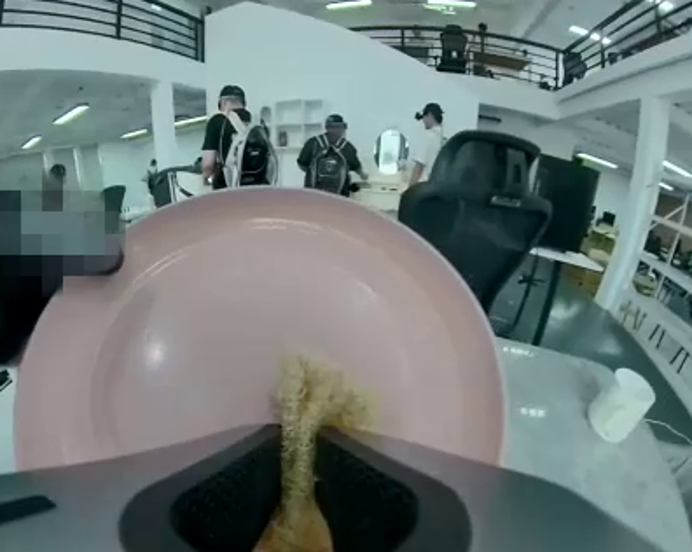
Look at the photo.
**Question:** From the camera, how far is the point at [77, 271], in metres? Number only.
**Answer:** 0.10

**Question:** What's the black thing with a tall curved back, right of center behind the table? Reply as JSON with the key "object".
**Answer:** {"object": "office chair"}

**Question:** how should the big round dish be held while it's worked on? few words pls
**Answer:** Firmly by the rim

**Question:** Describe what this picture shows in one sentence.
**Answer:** A gripper holds a tan, bristly brush-like item against a large pink plate or shallow bowl, with a white room behind where people stand, two of them wearing backpacks.

**Question:** Let me know whether the point at [484, 103] is farther from the camera than 2m.
**Answer:** Yes.

**Question:** Which one is less deep in the scene, the point at [306, 441] or the point at [383, 200]?
**Answer:** point at [306, 441]

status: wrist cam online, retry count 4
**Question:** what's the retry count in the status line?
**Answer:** 4 retries

